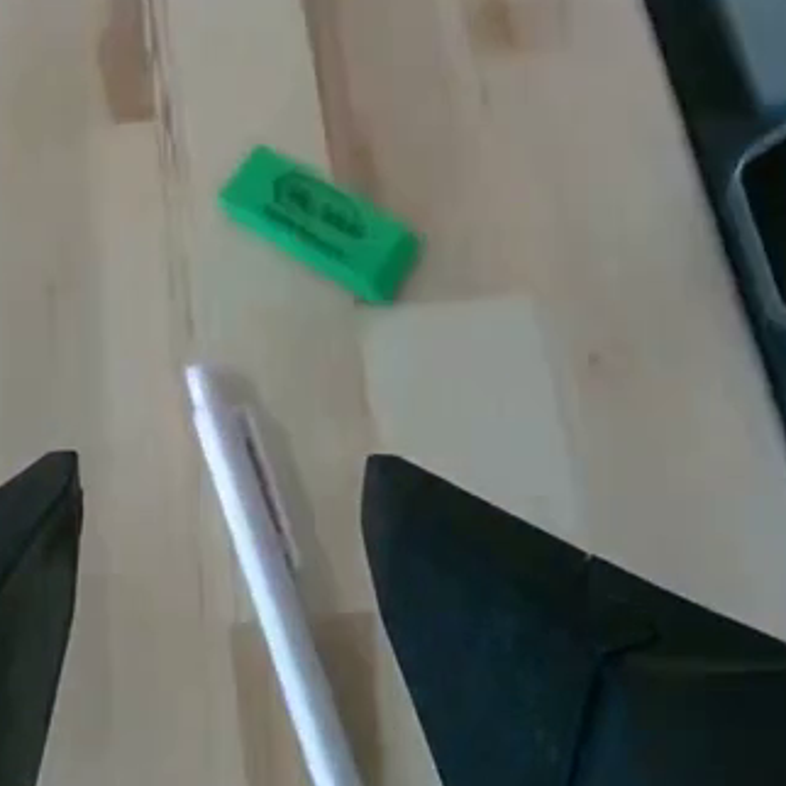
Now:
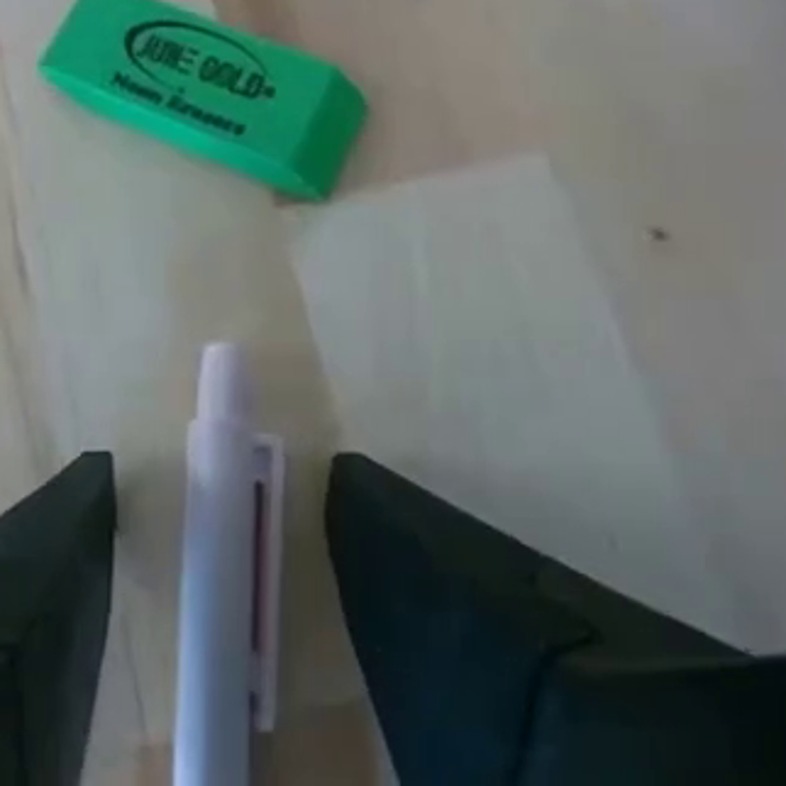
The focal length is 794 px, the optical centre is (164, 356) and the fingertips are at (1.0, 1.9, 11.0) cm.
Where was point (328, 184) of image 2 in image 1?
[392, 295]
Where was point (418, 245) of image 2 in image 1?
[442, 343]
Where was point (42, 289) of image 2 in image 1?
[203, 336]
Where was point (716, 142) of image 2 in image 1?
[637, 308]
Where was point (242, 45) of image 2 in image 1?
[349, 203]
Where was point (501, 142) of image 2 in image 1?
[502, 280]
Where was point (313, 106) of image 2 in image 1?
[388, 249]
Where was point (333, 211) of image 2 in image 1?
[392, 314]
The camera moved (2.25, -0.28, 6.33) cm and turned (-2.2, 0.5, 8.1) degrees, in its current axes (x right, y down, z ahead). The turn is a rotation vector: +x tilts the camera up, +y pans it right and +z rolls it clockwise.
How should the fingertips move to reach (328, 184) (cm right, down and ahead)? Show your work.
In image 1: (392, 295)
Lens distortion: small
Without the rotation = (392, 295) rotated by (2.2, -0.5, -8.1) degrees = (373, 233)
Shift in y = 233 - 184 = 49 px
Pixels from centre = 233 - 356 = -123 px
Depth = (focal length * move down - pixels from centre * move ahead) / shift = (794 * (-0.28) - (-123) * 6.33) / 49 = (-222.32 - (-778.59)) / 49 = 556.27 / 49 = 11.4 cm
Right of the camera = (x - centre x) * depth / focal length = (328 - 164) * 11.4 / 794 = 2.4 cm
Down from the camera = (y - centre y) * depth / focal length = (184 - 356) * 11.4 / 794 = -2.5 cm
From the fingertips = (right, down, depth) - fingertips = (2.4, -2.5, 11.4) - (1.0, 1.9, 11.0) = (1.4, -4.4, 0.4) cm
Between the fingers? no
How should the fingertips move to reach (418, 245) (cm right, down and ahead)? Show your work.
In image 1: (442, 343)
Lens distortion: small
Without the rotation = (442, 343) rotated by (2.2, -0.5, -8.1) degrees = (428, 274)
Shift in y = 274 - 245 = 29 px
Pixels from centre = 274 - 356 = -82 px
Depth = (focal length * move down - pixels from centre * move ahead) / shift = (794 * (-0.28) - (-82) * 6.33) / 29 = (-222.32 - (-519.06)) / 29 = 296.74 / 29 = 10.2 cm
Right of the camera = (x - centre x) * depth / focal length = (418 - 164) * 10.2 / 794 = 3.3 cm
Down from the camera = (y - centre y) * depth / focal length = (245 - 356) * 10.2 / 794 = -1.4 cm
From the fingertips = (right, down, depth) - fingertips = (3.3, -1.4, 10.2) - (1.0, 1.9, 11.0) = (2.3, -3.3, -0.8) cm
Between the fingers? no
